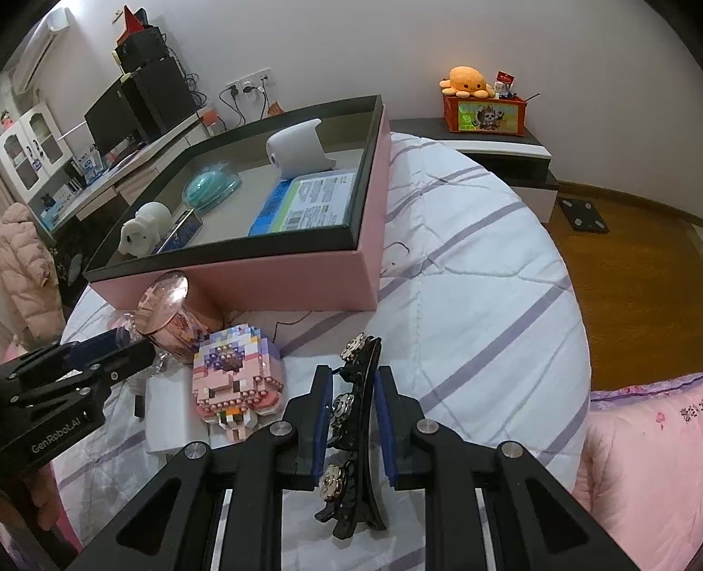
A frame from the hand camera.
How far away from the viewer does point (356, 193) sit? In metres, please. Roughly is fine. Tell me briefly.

Point (356, 193) appears at a camera distance of 0.14 m.

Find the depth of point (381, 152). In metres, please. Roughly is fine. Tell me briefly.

Looking through the camera, point (381, 152) is about 0.20 m away.

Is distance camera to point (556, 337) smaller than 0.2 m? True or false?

True

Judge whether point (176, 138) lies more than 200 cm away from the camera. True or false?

False

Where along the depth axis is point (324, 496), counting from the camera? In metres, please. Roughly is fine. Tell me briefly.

Point (324, 496) has a depth from the camera of 0.08 m.

